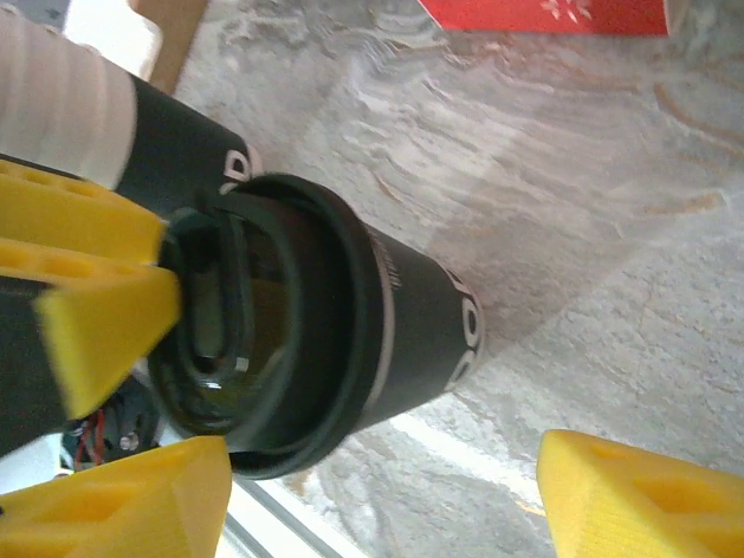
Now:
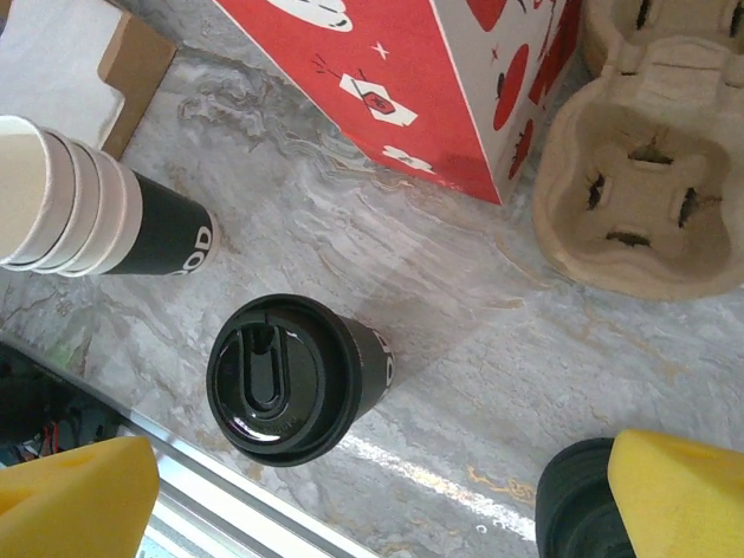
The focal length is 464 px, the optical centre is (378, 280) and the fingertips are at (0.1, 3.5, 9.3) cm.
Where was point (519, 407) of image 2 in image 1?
[728, 393]
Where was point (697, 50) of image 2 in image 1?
out of view
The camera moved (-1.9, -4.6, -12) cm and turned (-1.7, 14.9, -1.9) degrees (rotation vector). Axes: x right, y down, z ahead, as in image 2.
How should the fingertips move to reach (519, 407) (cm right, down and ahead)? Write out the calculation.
Same point in image 1: (728, 393)
Lens distortion: small
Corrected for the turn = (728, 393) rotated by (1.7, -14.9, 1.9) degrees = (562, 372)
Shift in x = 562 − 519 = 43 px
Pixels from centre = 562 − 378 = 184 px
Depth = (focal length × move right − pixels from centre × move ahead) ÷ shift = (464 × (-1.9) − 184 × (-12)) ÷ 43 = (-881.6 − (-2208)) ÷ 43 = 1326.4 ÷ 43 = 30.8 cm
Right of the camera = (x − centre x) × depth ÷ focal length = (519 − 378) × 30.8 ÷ 464 = 9.4 cm
Down from the camera = (y − centre y) × depth ÷ focal length = (407 − 280) × 30.8 ÷ 464 = 8.4 cm
From the fingertips = (right, down, depth) − fingertips = (9.4, 8.4, 30.8) − (0.1, 3.5, 9.3) = (9.3, 4.9, 21.5) cm
Between the fingers? no
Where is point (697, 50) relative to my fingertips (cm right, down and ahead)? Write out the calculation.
Same point in image 1: out of view, so can't triangulate
Depth ≈ 22.4 cm
Right of the camera ≈ 15.6 cm
Down from the camera ≈ -11.3 cm
From the fingertips = (right, down, depth) − fingertips = (15.6, -11.3, 22.4) − (0.1, 3.5, 9.3) = (15.5, -14.8, 13.1) cm
Between the fingers? no
